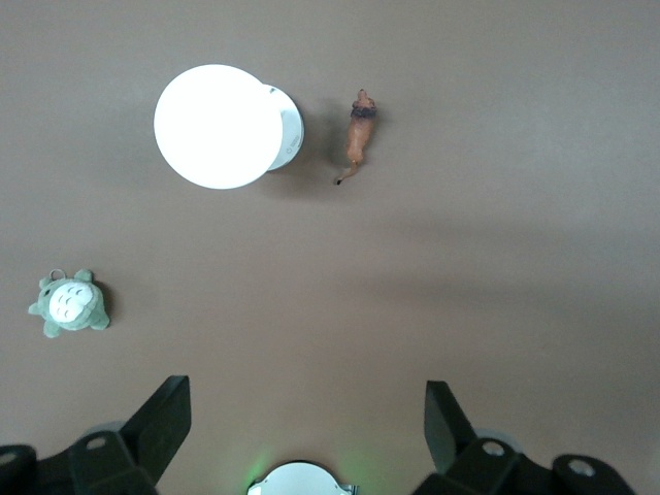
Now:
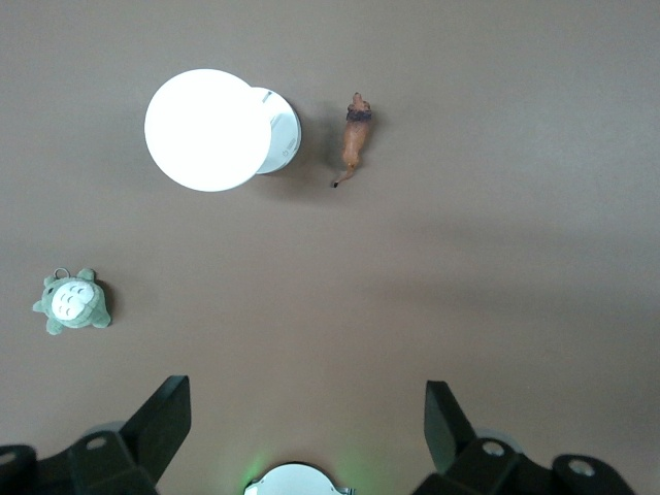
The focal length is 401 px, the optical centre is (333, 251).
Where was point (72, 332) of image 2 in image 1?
[70, 334]
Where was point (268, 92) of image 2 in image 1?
[271, 88]
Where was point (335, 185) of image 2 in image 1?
[338, 182]
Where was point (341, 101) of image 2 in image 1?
[345, 98]
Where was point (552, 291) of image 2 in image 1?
[552, 285]
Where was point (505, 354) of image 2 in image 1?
[507, 348]
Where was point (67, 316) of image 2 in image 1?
[65, 318]
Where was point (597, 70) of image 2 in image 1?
[595, 68]
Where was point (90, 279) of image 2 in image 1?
[88, 280]
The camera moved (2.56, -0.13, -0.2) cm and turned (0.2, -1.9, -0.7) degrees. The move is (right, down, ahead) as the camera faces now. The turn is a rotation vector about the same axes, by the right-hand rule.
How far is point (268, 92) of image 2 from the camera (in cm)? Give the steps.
Match in image 1: (271, 88)
Lens distortion: small
With the camera's turn undone = (271, 88) rotated by (-0.2, 1.9, 0.7) degrees = (287, 90)
Shift in x = 287 - 268 = 19 px
Pixels from centre = 287 - 333 = -46 px
Depth = (focal length * move right - pixels from centre * move ahead) / shift = (401 * 2.56 - (-46) * (-0.2)) / 19 = (1026.56 - 9.2) / 19 = 1017.36 / 19 = 53.5 cm
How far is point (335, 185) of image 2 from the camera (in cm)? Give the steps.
Match in image 1: (338, 182)
Lens distortion: small
With the camera's turn undone = (338, 182) rotated by (-0.2, 1.9, 0.7) degrees = (352, 184)
Shift in x = 352 - 335 = 17 px
Pixels from centre = 352 - 333 = 19 px
Depth = (focal length * move right - pixels from centre * move ahead) / shift = (401 * 2.56 - 19 * (-0.2)) / 17 = (1026.56 - (-3.8)) / 17 = 1030.36 / 17 = 60.6 cm
